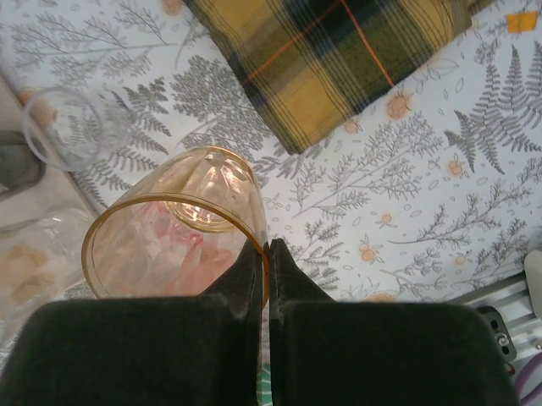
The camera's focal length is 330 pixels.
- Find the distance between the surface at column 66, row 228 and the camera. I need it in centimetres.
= 35.0
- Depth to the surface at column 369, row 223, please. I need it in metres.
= 0.333
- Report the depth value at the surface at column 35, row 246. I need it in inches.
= 14.1
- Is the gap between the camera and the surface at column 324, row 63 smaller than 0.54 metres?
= yep
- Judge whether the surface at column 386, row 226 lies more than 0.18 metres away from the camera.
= yep
